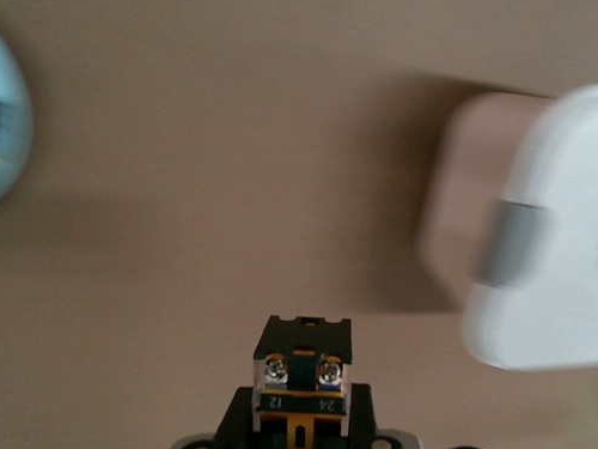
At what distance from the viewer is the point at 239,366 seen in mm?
483

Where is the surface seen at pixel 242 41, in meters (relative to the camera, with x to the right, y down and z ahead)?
(-0.043, -0.142, 0.366)

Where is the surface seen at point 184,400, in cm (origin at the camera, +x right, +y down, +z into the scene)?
(-11.7, 18.2, 48.2)

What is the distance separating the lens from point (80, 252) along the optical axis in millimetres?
397

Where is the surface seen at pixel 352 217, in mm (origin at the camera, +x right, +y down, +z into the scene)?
(52, -7, 450)

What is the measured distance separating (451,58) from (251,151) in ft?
0.653

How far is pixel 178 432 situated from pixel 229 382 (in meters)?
0.079

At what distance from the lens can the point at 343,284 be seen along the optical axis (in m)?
0.477

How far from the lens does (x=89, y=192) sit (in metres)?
0.380

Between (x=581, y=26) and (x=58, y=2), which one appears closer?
(x=58, y=2)

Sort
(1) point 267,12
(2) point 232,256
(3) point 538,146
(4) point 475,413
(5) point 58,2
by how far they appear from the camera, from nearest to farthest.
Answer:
(3) point 538,146 < (5) point 58,2 < (1) point 267,12 < (2) point 232,256 < (4) point 475,413

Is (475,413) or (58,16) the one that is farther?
(475,413)

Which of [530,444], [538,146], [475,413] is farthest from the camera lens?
[530,444]

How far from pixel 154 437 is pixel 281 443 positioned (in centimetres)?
42.3

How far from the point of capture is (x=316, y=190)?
0.430 meters

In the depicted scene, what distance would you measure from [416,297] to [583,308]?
0.177 m

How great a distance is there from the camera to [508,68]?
0.431 metres

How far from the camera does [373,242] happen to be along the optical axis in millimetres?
467

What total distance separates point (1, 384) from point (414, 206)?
1.359 feet

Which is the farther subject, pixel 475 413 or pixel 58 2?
pixel 475 413

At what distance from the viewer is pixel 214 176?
1.315ft

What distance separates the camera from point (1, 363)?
16.41 inches

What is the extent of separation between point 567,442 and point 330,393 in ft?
2.581
